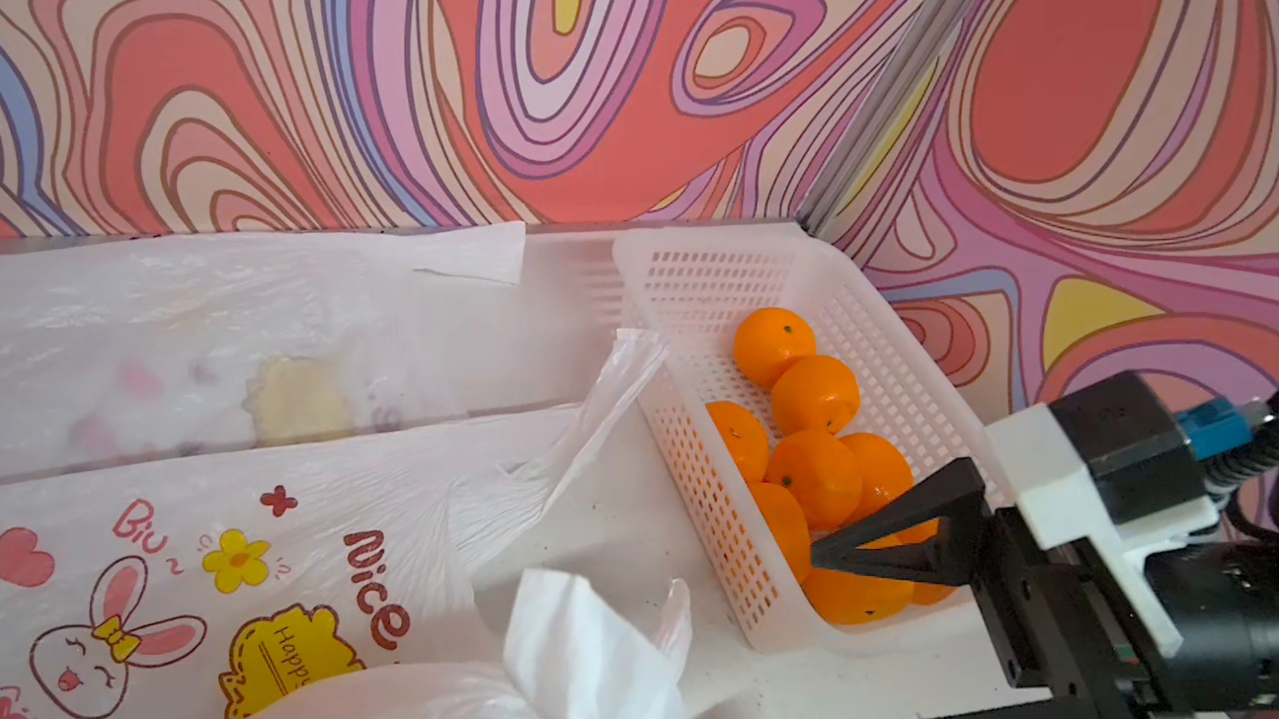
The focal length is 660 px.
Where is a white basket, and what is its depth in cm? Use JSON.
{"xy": [701, 277], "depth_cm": 61.2}
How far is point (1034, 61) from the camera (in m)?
0.69
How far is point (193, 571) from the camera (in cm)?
37.6
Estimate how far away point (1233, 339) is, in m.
0.59
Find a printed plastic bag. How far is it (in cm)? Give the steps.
Position in the image: (69, 359)
Endpoints: (159, 239), (189, 453)
Apparent size = √((189 - 159)² + (453 - 239)²) = 216 px
True size ≈ 15.0 cm
Distance from the camera = focal length × true size / apparent size = 660 × 15.0 / 216 = 45.8 cm
